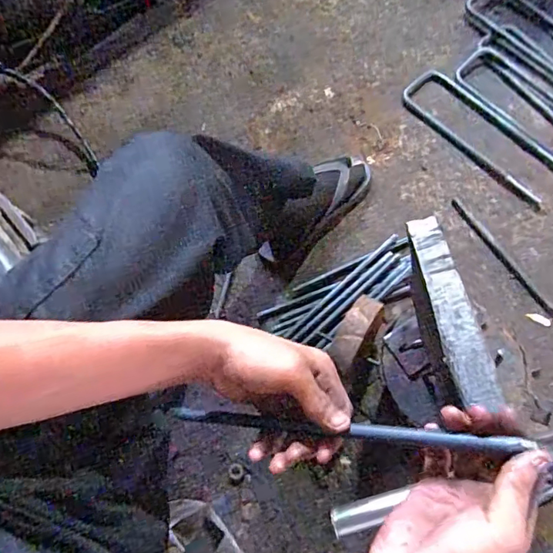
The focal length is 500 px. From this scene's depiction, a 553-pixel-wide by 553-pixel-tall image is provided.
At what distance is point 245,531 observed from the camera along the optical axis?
2.650 ft

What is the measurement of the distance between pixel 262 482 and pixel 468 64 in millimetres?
944

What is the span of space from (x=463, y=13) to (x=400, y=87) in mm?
252

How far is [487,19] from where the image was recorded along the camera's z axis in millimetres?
1112

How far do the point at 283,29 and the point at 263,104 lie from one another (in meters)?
0.203

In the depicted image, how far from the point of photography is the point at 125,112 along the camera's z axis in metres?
1.097

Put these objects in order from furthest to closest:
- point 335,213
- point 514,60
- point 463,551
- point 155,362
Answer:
point 514,60, point 335,213, point 155,362, point 463,551

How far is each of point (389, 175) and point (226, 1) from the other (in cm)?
59.9

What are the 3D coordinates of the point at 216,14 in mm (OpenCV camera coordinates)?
(-139, -613, 1189)

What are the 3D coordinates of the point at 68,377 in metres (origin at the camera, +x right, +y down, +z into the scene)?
(-0.147, 0.072, 0.364)

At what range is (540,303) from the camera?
34.70 inches

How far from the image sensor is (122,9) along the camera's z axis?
119.3cm

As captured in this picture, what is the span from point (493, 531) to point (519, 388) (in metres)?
0.425

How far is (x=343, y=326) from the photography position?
2.367 feet

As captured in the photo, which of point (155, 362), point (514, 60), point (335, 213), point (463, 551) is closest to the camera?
point (463, 551)

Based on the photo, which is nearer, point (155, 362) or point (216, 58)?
point (155, 362)

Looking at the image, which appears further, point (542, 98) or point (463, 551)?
point (542, 98)

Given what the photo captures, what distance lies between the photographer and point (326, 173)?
3.086 ft

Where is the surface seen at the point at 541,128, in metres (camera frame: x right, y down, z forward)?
(0.548, -0.307, 1.004)

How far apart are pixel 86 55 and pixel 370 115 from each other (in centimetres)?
64.3

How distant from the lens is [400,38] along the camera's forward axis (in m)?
1.132

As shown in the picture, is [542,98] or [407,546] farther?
[542,98]

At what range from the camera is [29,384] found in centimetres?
35.9
